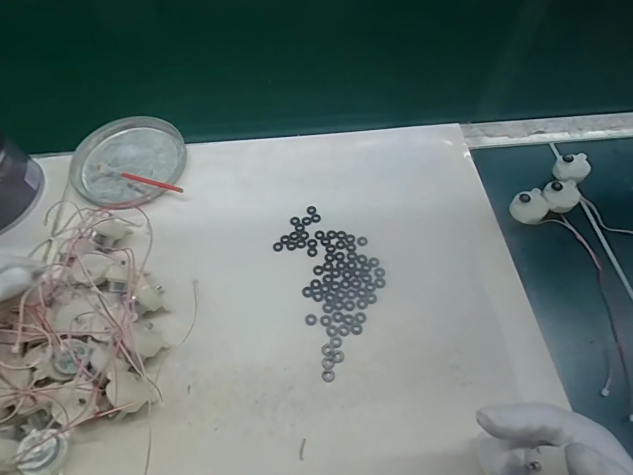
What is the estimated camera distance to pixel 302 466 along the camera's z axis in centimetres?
28.7

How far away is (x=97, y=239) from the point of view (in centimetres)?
37.3

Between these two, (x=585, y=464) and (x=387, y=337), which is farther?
(x=387, y=337)

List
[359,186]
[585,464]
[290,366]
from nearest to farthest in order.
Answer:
[585,464] < [290,366] < [359,186]

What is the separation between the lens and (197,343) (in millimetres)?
340

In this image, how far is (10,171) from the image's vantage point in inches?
15.50

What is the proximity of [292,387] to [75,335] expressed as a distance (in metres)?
0.181

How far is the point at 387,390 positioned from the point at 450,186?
0.746 feet

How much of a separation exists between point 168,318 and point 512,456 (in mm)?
292

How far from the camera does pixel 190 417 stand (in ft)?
1.007

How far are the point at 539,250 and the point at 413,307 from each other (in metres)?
0.142

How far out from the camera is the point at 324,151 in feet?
1.461

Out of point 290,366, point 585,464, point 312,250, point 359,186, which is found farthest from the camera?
point 359,186

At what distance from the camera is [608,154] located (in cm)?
44.8

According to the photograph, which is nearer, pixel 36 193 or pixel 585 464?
pixel 585 464

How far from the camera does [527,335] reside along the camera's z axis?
33.1cm

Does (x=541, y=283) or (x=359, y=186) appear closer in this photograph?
(x=541, y=283)

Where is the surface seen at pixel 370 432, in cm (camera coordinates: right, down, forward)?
(4.3, 15.4, 29.6)

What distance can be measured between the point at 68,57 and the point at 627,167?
1076 millimetres

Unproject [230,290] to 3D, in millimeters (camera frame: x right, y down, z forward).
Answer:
(-84, 52, 366)

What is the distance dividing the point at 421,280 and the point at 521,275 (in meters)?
0.097

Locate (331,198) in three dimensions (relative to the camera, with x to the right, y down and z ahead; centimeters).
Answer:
(1.7, -4.3, 41.6)

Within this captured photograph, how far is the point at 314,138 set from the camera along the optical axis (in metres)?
0.457
